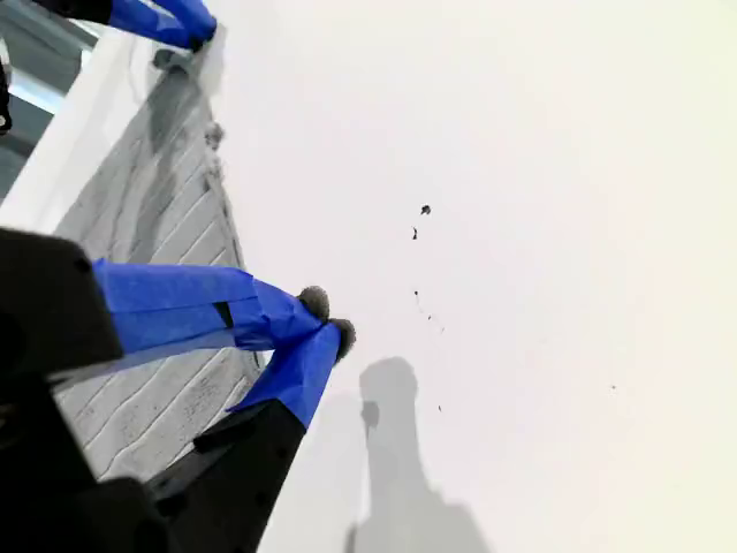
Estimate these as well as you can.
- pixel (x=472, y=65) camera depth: 175 mm
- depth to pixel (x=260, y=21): 310 mm
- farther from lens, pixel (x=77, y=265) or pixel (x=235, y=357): pixel (x=235, y=357)
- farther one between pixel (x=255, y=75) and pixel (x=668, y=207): pixel (x=255, y=75)
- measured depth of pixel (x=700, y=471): 98 mm
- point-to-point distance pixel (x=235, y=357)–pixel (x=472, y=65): 137 mm
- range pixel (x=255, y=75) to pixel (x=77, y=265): 244 mm
